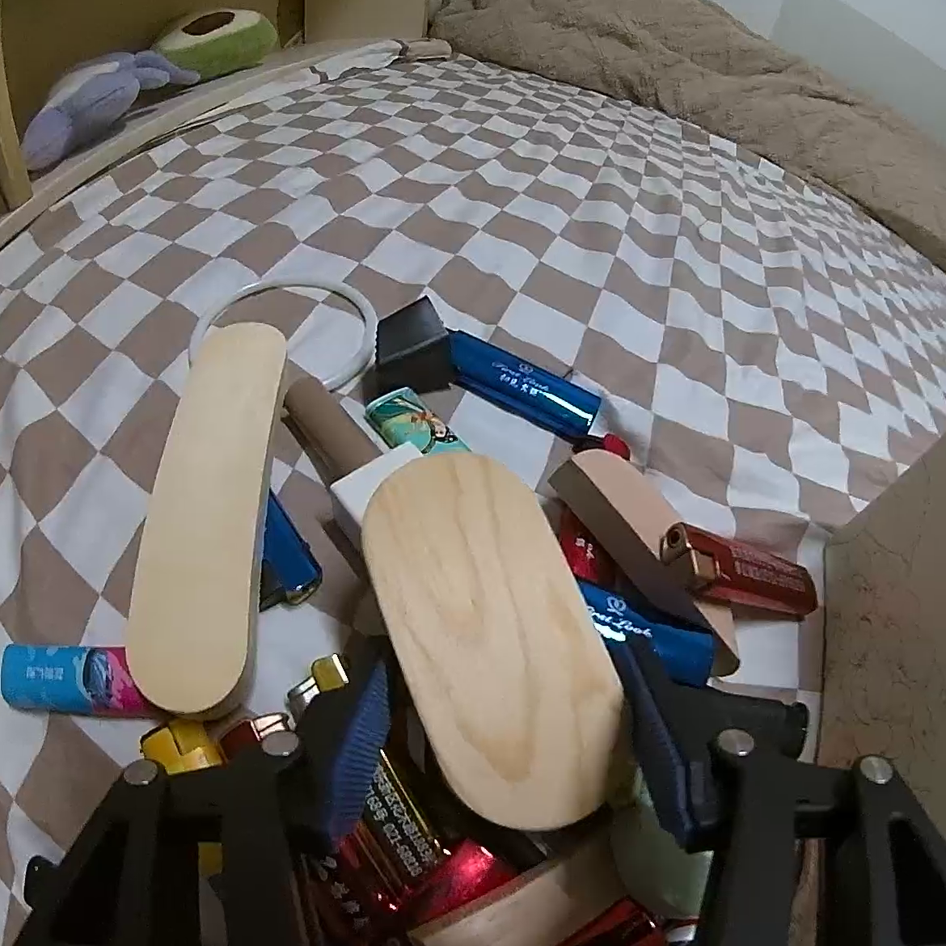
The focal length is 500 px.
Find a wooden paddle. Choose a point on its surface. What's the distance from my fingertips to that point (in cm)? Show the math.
Where the fingertips would meet: at (501, 651), depth ≈ 13.1 cm
Wooden paddle: at (492, 638), depth ≈ 10.2 cm
Ahead = object depth - fingertip depth = 10.2 - 13.1 = -2.9 cm
Right of the fingertips ≈ -0.2 cm
Down from the fingertips ≈ -1.1 cm
Total distance = √(ahead² + right² + down²) = √((-2.9)² + (-0.2)² + (-1.1)²) = 3.1 cm
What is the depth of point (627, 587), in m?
0.16
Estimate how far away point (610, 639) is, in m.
0.13
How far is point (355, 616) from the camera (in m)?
0.14
